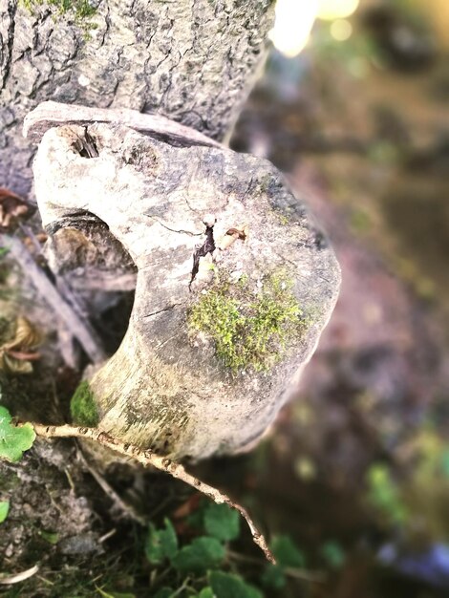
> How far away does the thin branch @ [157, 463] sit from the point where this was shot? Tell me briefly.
The depth is 17.6 inches.
